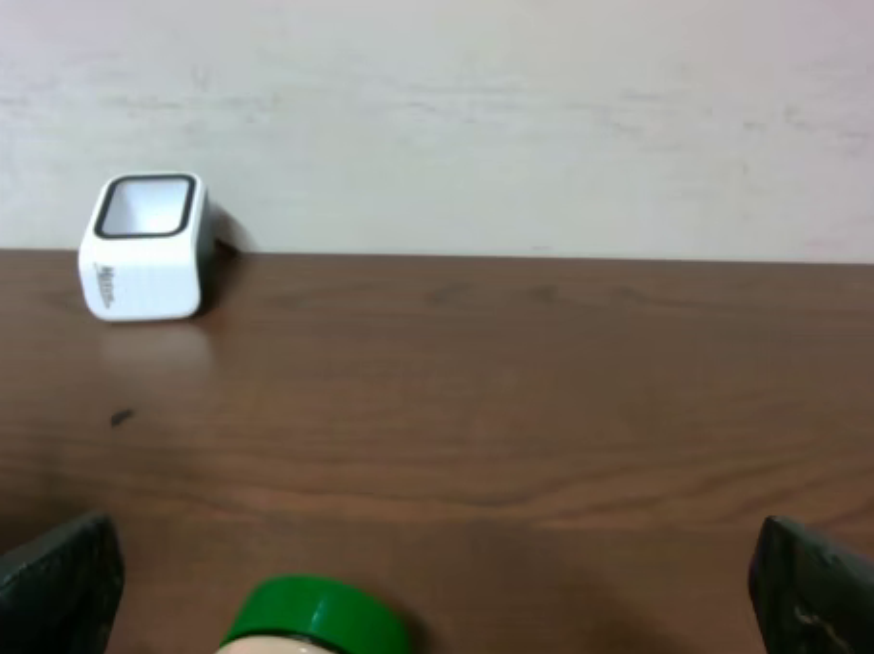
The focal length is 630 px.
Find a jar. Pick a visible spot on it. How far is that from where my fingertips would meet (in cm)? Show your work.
Where the fingertips would meet: pixel (428, 573), depth ≈ 9.5 cm
Jar: pixel (316, 641), depth ≈ 19.5 cm
Ahead = object depth - fingertip depth = 19.5 - 9.5 = 10.0 cm
Right of the fingertips ≈ -3.5 cm
Down from the fingertips ≈ 5.9 cm
Distance = sqrt(ahead^2 + right^2 + down^2) = sqrt(10.0^2 + (-3.5)^2 + 5.9^2) = 12.1 cm
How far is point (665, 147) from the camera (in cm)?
56.0
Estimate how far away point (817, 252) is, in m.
0.610
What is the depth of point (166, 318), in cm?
50.0
